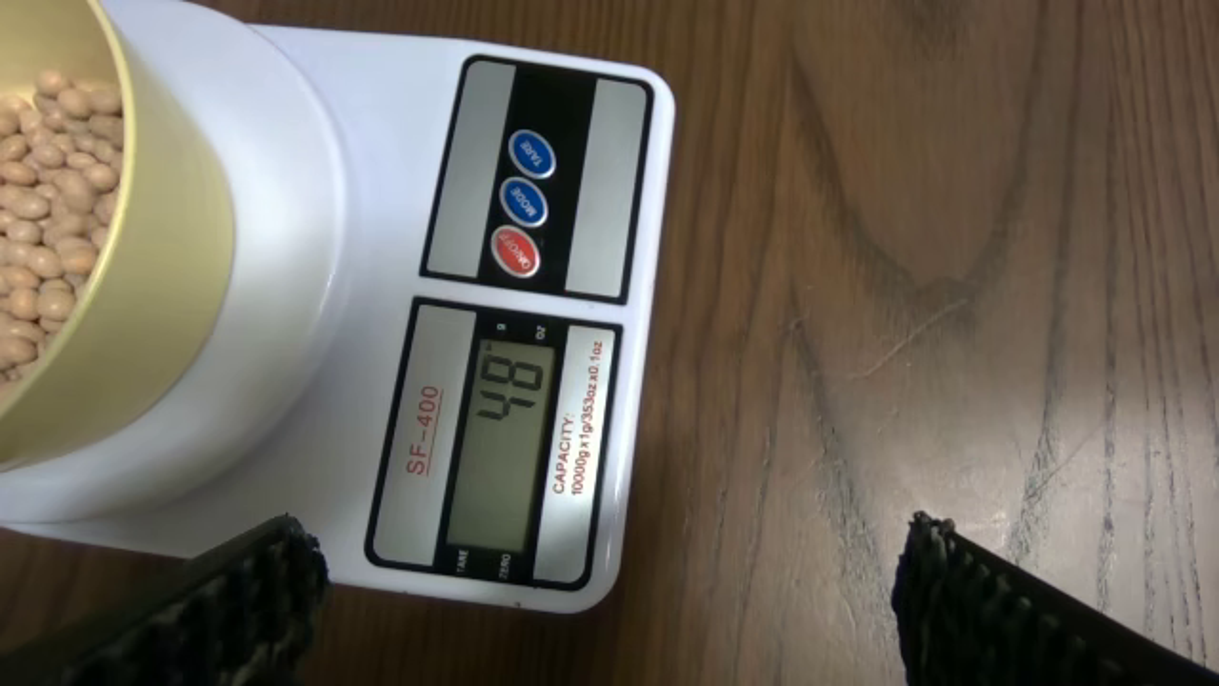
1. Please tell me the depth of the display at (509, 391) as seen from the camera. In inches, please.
6 in.
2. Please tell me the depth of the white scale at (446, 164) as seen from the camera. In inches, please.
7 in.
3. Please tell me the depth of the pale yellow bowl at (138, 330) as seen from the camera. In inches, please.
5 in.
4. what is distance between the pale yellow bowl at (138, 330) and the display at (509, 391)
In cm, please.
8 cm.
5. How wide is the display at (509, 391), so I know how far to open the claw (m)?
0.02 m.
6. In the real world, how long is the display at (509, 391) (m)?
0.05 m.
